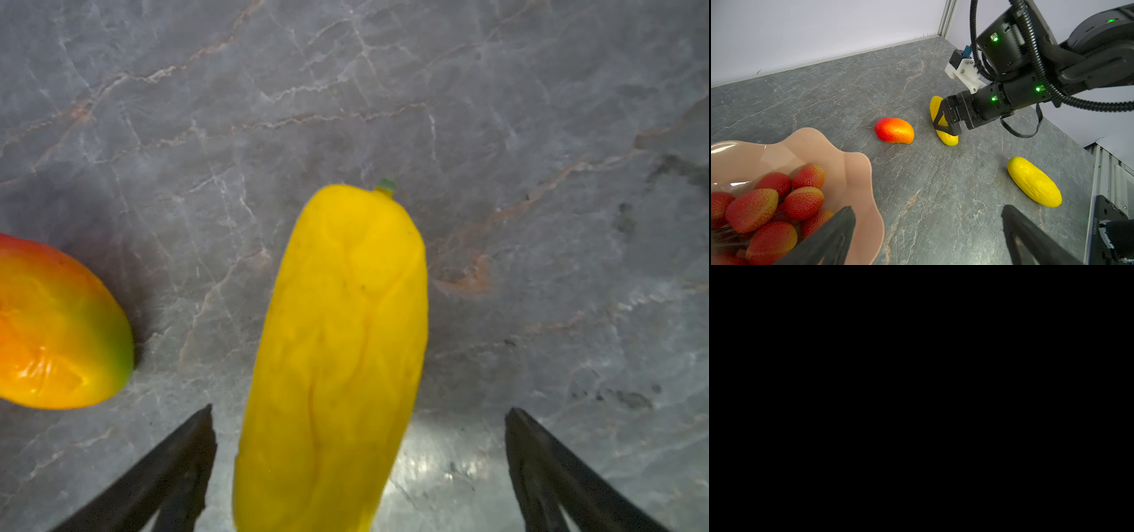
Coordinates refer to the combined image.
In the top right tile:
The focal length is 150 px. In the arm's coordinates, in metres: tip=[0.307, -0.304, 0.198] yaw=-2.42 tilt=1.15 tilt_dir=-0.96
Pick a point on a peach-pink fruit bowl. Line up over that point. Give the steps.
Peach-pink fruit bowl: at (852, 165)
Where the gripper would land: (897, 241)
Offset right in the picture ≈ -0.082 m
Offset up in the picture ≈ 0.085 m
Picture right, in the arm's axes = (cos(yaw), sin(yaw)) = (cos(-2.42), sin(-2.42)) = (-0.751, -0.661)
Picture up, in the arm's axes = (-sin(yaw), cos(yaw)) = (0.661, -0.751)
Move = offset right · picture right + offset up · picture up = -0.082 · (-0.751, -0.661) + 0.085 · (0.661, -0.751) = (0.118, -0.010) m
New position = tip + move = (0.307, -0.304) + (0.118, -0.010) = (0.425, -0.314) m
Length of the move = √(0.118² + (-0.010)²) = 0.118 m
Already lined up (within 0.02 m)? 0.118 ≥ 0.02, so no
